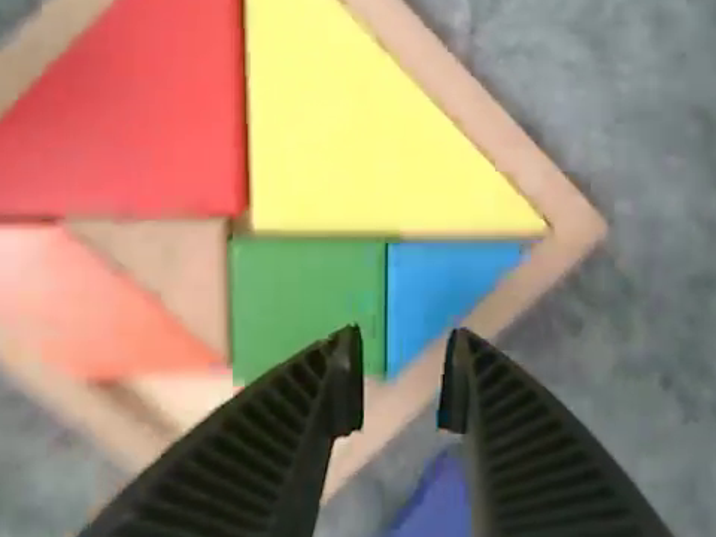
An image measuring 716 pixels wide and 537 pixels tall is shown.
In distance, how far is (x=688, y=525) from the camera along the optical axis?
0.18m

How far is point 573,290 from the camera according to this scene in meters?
0.17

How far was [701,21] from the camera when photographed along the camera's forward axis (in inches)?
5.99

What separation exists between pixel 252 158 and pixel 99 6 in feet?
0.14

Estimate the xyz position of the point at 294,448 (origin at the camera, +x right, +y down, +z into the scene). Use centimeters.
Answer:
(-0.9, 2.6, 9.9)

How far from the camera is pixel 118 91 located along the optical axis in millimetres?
143

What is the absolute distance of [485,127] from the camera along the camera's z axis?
149 mm

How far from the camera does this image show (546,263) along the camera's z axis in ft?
0.51

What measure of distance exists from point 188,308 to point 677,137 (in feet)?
0.40

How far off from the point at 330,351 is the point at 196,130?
0.06 meters

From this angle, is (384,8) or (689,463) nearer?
(384,8)

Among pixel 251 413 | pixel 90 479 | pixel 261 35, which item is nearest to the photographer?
pixel 251 413

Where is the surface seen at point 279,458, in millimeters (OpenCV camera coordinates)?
(-11, 27, 97)

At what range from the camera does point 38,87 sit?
14.3cm

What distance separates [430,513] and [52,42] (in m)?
0.14

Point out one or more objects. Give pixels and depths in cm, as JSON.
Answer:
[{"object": "green square", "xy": [303, 296], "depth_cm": 15.4}]

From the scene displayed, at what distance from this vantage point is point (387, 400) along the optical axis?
0.16 m

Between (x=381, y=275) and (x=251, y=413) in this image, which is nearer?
(x=251, y=413)
